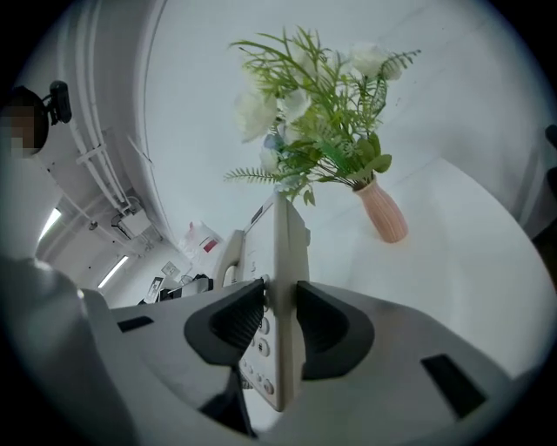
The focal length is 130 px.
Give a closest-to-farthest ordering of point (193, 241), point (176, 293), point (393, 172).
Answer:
1. point (176, 293)
2. point (393, 172)
3. point (193, 241)

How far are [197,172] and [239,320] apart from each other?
820 millimetres

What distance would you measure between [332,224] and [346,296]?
1.323 ft

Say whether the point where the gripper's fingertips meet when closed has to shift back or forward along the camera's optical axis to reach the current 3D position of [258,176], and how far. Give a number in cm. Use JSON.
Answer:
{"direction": "forward", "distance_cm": 7.3}

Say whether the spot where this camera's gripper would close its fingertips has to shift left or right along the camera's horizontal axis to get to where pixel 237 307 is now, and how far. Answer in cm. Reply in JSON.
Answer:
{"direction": "left", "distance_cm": 1.9}

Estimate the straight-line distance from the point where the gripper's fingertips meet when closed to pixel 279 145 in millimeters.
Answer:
168

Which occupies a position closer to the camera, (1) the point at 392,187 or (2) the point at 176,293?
(2) the point at 176,293

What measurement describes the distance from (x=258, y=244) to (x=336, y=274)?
0.762ft

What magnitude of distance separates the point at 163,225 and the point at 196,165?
113.43 inches

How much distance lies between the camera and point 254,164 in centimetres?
47.1

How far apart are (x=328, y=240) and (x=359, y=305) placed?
35.3 centimetres

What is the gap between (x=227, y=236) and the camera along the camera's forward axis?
3.314 feet

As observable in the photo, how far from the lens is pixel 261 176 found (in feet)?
0.593

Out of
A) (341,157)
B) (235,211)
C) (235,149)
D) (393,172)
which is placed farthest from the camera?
(235,211)

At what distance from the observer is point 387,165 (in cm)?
13.8

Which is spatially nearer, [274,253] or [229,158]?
[274,253]

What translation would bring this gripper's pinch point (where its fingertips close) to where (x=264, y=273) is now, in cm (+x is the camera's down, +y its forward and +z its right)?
(-0.3, 0.8, -0.6)

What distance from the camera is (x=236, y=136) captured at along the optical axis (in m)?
0.426

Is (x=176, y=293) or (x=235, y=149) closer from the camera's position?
(x=176, y=293)

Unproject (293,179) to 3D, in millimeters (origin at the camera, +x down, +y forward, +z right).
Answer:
(-61, 198, 24)

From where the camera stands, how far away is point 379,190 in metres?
0.175

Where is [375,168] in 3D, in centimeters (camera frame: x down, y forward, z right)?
(-6.9, 15.0, 13.3)

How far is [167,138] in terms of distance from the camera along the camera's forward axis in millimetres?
602

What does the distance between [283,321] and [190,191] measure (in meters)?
1.039

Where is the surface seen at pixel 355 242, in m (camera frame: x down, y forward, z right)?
(0.059, 0.295, 0.191)

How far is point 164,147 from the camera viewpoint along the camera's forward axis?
67.3 cm

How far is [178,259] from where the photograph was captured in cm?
384.5
